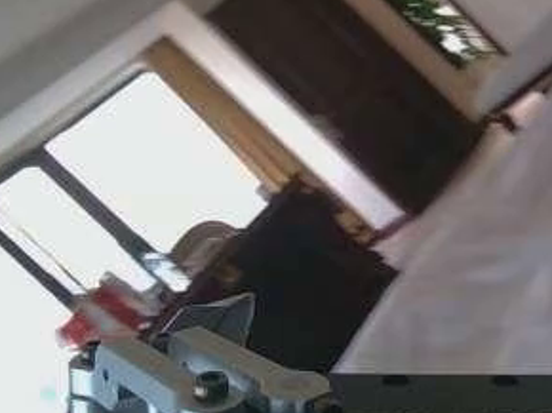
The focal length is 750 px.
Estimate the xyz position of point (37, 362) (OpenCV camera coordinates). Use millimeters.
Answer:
(-1331, 876, 4600)

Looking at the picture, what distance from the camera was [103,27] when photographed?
4.73 meters

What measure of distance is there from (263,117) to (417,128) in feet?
3.48

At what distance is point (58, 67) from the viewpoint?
4.58m

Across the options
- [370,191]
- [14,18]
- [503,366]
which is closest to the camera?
[503,366]

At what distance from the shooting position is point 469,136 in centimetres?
508.0

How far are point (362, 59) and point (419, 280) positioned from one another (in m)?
4.59

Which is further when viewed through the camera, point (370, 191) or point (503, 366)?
point (370, 191)

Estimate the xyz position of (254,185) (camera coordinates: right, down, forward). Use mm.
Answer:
(-136, -148, 5210)

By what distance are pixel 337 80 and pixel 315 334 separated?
207.9 cm

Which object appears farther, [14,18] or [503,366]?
[14,18]

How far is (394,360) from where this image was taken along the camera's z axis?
559 mm

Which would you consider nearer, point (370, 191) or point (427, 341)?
point (427, 341)

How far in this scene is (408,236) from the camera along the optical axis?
4578mm

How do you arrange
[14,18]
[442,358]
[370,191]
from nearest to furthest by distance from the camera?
1. [442,358]
2. [14,18]
3. [370,191]

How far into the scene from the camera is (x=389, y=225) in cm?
504.4

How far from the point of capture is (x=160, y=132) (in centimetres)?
529.1

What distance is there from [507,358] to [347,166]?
14.742ft

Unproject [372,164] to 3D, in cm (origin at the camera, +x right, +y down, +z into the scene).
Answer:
(63.4, -27.4, 486.6)

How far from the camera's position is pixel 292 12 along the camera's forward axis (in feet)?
16.49

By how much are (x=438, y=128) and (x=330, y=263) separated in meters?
1.86

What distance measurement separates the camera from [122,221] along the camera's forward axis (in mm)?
5028

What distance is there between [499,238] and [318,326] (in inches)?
116.61
